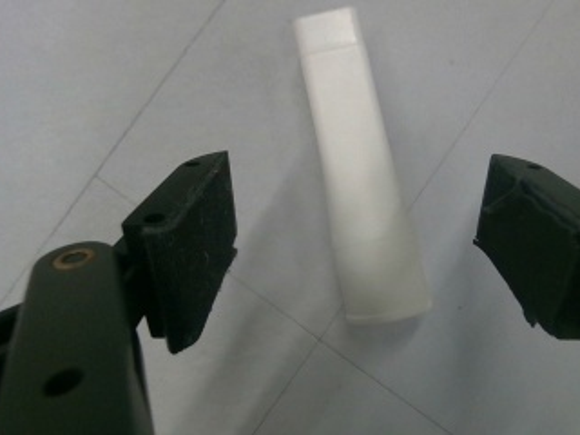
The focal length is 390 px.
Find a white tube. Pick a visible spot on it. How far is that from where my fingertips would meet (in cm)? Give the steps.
Where the fingertips would meet: at (349, 200), depth ≈ 10.8 cm
White tube: at (377, 263), depth ≈ 10.7 cm
Ahead = object depth - fingertip depth = 10.7 - 10.8 = -0.1 cm
Right of the fingertips ≈ 0.8 cm
Down from the fingertips ≈ 1.7 cm
Distance = √(ahead² + right² + down²) = √((-0.1)² + 0.8² + 1.7²) = 1.9 cm
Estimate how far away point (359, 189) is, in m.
0.107
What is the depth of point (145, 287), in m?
0.077
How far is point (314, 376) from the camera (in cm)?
12.5
